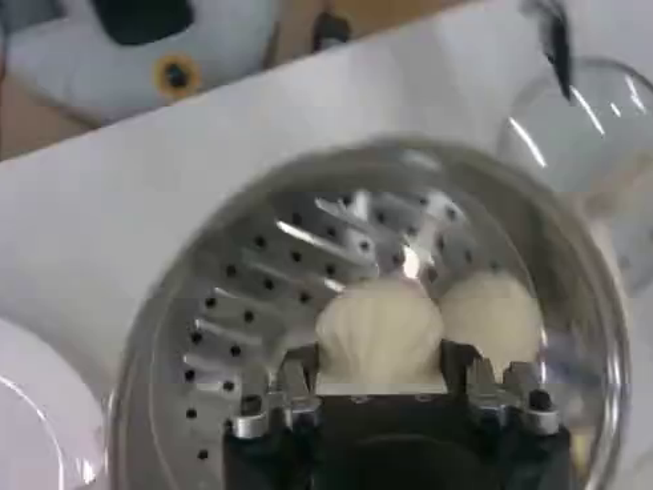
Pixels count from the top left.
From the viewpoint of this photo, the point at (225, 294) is 27.4 cm away.
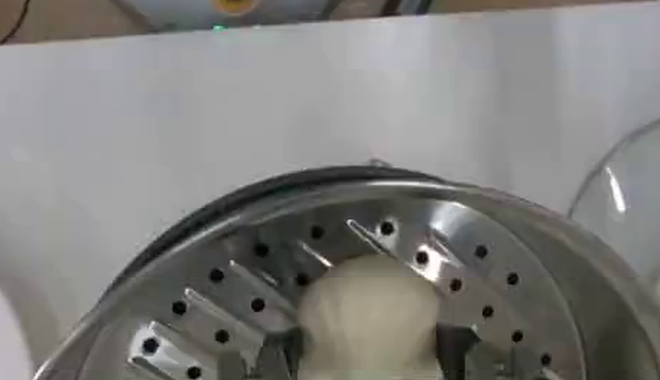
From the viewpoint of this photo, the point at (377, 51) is 38.6 cm away.
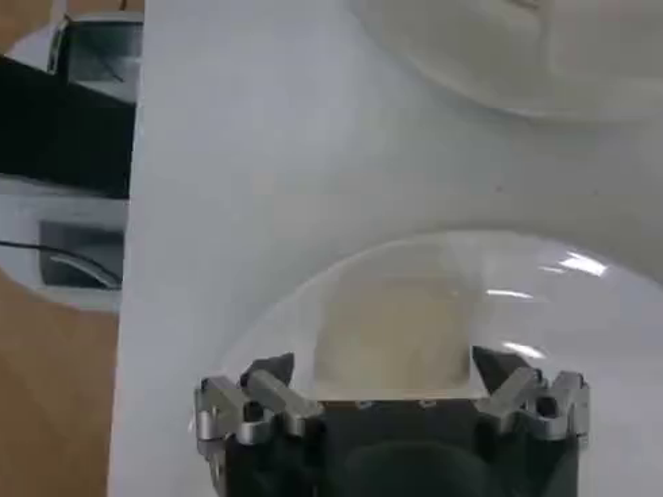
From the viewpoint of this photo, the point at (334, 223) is 25.3 cm away.
